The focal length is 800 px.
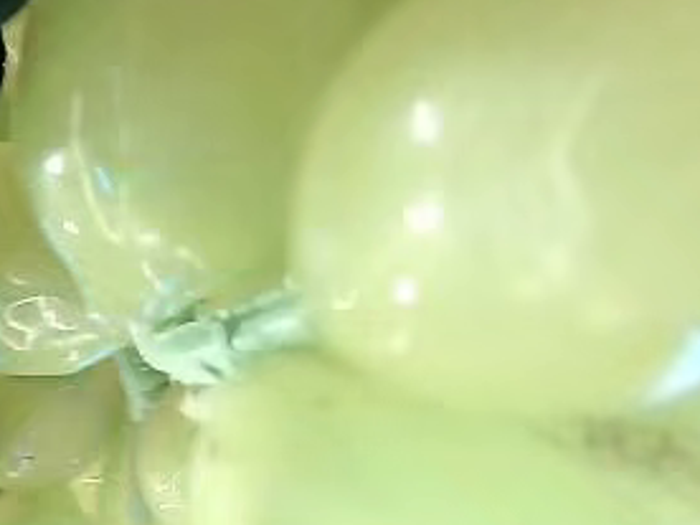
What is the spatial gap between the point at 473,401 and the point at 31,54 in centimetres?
4.8

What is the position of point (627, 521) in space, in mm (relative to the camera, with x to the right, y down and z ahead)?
(21, 20, 64)

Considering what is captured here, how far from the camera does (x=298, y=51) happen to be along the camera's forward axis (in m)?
0.068

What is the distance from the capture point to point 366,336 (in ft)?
0.227

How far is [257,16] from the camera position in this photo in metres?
0.067

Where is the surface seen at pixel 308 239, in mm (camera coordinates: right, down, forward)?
(-4, -2, 71)

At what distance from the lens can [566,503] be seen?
2.46 inches

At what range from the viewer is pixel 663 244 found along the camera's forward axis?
60mm

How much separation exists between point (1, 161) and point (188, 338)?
0.027 metres

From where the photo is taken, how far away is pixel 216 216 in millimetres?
68

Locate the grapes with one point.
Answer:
[485,295]

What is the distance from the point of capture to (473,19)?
0.067m

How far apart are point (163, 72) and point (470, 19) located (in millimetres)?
25

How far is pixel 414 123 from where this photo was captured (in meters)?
0.067
